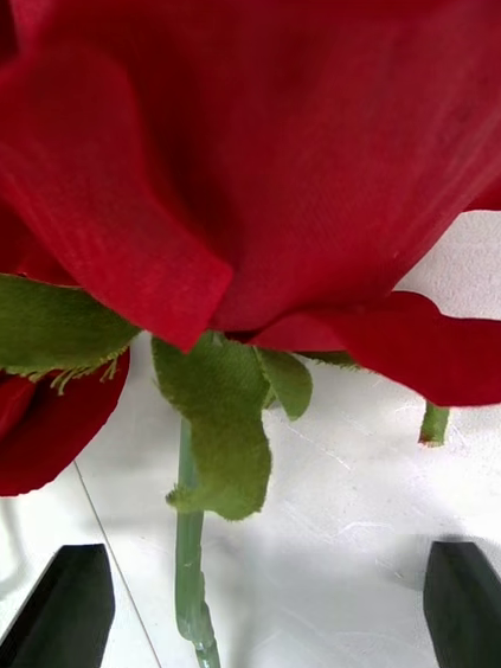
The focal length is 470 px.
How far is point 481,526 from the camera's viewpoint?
0.313 ft

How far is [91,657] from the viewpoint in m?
0.094

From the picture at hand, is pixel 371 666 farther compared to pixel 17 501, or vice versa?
pixel 17 501

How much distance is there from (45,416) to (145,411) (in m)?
0.023

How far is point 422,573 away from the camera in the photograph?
0.336 feet

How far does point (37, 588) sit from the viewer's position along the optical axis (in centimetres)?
9.0

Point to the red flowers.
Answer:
(275, 126)

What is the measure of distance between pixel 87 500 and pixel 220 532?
0.039m

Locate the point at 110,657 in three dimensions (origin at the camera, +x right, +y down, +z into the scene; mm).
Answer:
(-43, 100, 144)

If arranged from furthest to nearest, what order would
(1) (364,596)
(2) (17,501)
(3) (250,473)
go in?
(2) (17,501) > (1) (364,596) > (3) (250,473)

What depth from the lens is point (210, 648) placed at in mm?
125

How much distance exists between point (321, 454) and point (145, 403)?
4.4 cm

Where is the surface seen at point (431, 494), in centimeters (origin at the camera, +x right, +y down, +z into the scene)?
(3.8, 3.4, 9.7)

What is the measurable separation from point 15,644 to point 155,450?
4.8 cm

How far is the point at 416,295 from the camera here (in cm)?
8.5

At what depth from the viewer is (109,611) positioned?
4.07 inches

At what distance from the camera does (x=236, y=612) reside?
4.83 inches

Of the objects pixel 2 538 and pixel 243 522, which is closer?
pixel 243 522
